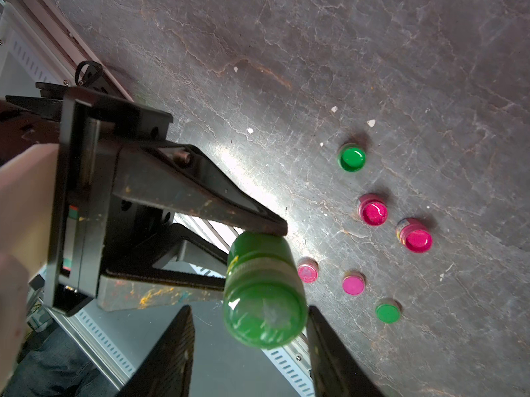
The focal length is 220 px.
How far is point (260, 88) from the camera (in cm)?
30.7
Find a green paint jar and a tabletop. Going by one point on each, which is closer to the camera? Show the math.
Green paint jar: pixel (257, 253), depth ≈ 9.5 cm
Tabletop: pixel (453, 86), depth ≈ 25.1 cm
Depths: 9.5 < 25.1
Closer: green paint jar
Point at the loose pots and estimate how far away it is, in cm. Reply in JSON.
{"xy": [373, 211], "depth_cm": 28.4}
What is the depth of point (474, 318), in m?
0.308
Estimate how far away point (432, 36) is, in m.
0.244
